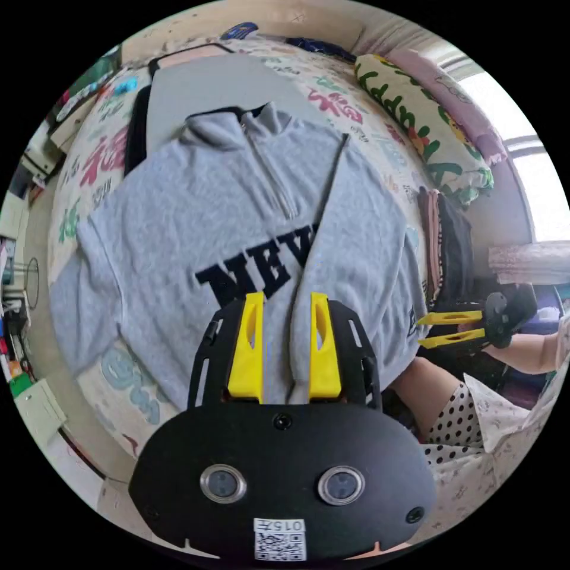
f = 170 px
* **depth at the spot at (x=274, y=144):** 31 cm
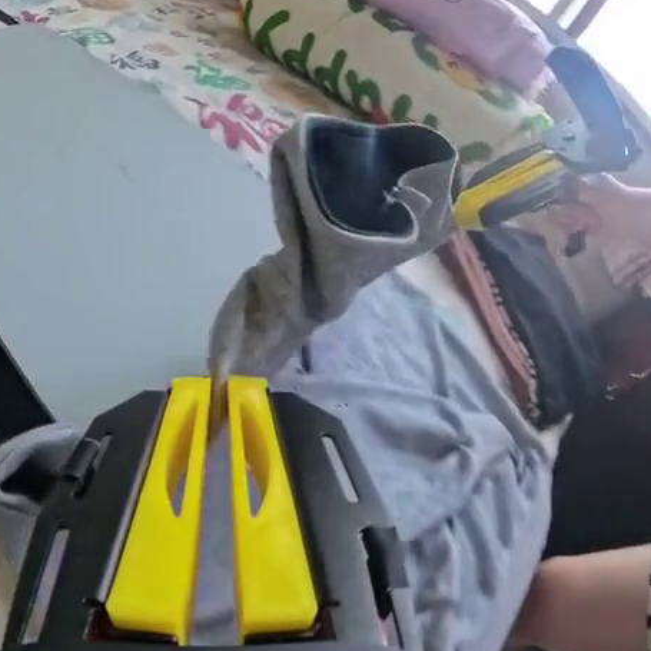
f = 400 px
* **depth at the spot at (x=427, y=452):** 56 cm
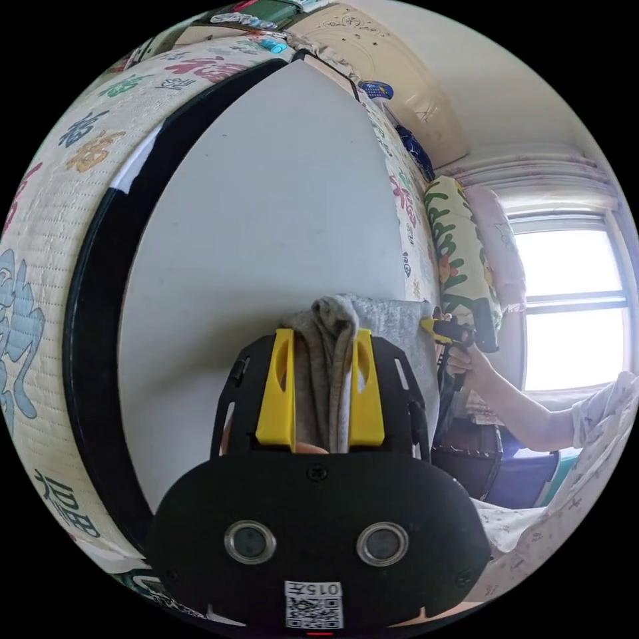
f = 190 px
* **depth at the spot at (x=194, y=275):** 15 cm
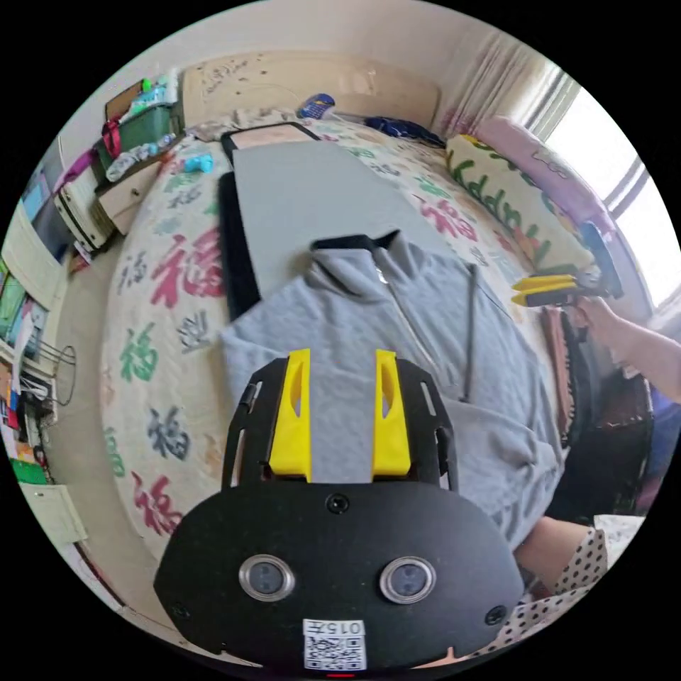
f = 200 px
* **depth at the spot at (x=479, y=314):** 43 cm
